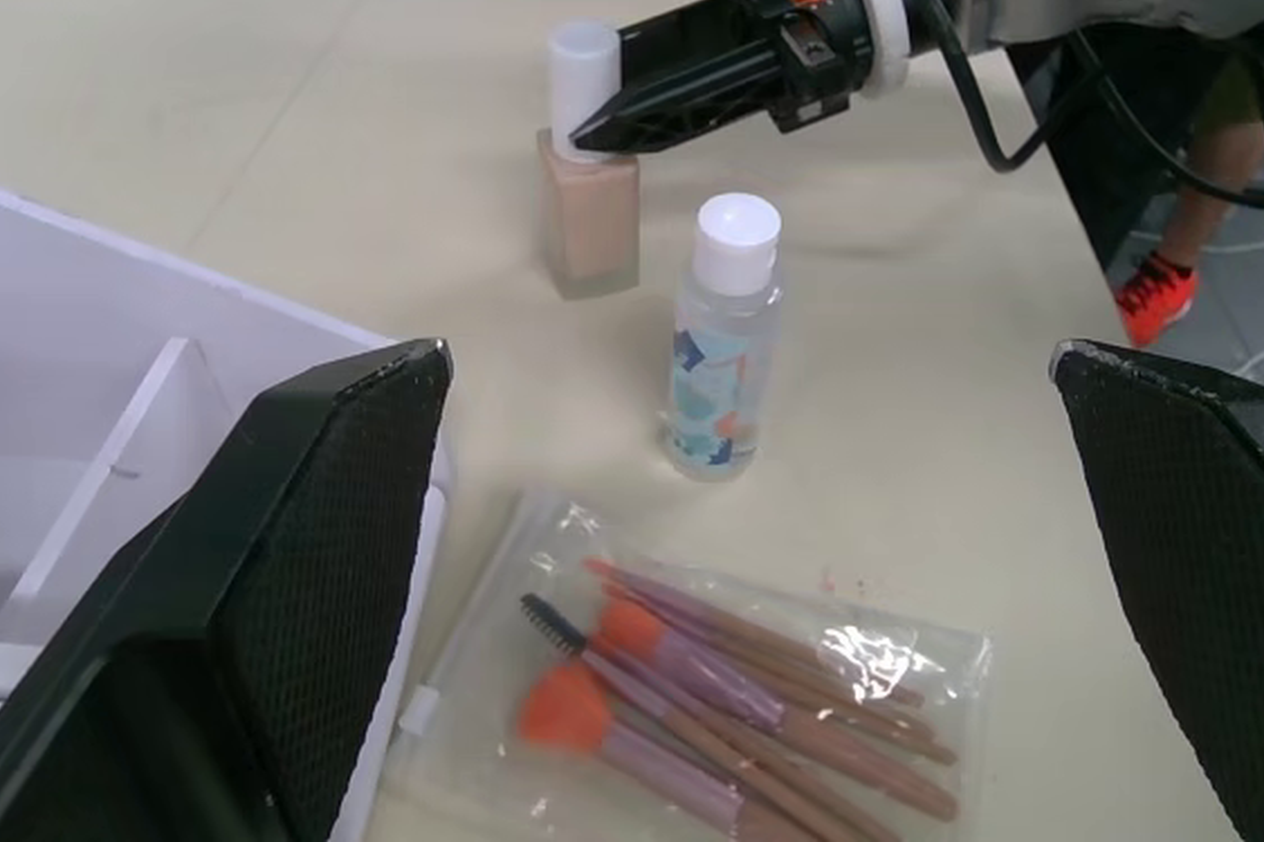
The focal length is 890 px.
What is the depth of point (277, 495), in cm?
6.4
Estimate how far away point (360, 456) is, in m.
0.076
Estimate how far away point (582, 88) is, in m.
0.297
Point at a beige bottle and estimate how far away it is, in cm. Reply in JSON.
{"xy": [591, 189], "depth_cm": 31.6}
